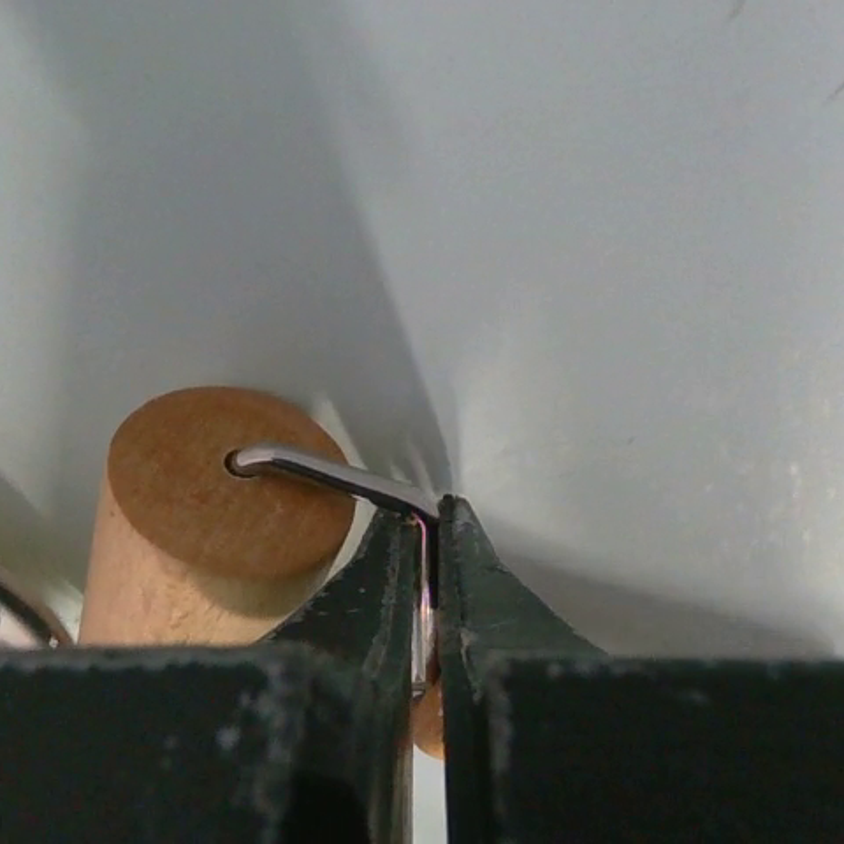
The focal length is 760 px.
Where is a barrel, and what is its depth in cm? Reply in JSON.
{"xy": [210, 502], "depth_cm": 12.4}
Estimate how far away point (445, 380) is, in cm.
13.4
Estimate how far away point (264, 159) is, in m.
0.11
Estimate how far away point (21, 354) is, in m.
0.14
